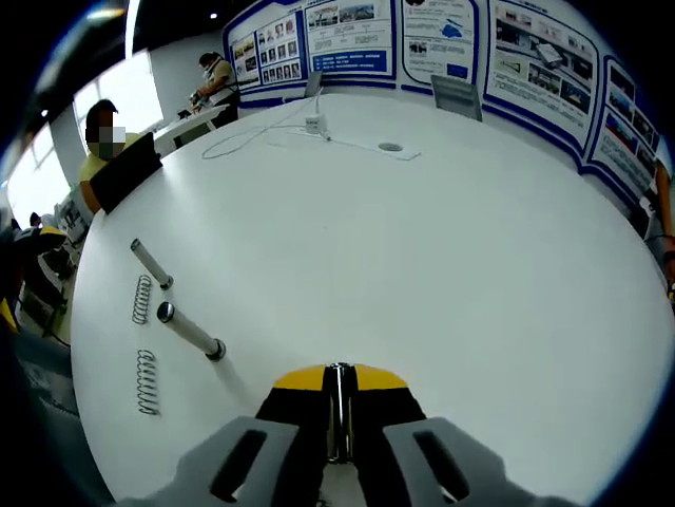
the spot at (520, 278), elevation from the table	0.0 cm.
